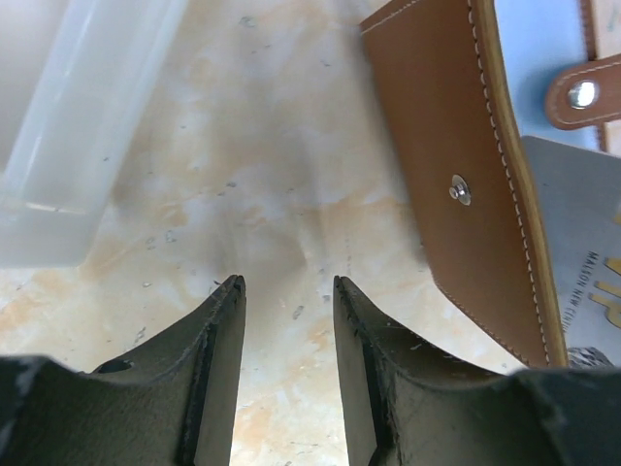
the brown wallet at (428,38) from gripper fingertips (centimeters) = 8.9
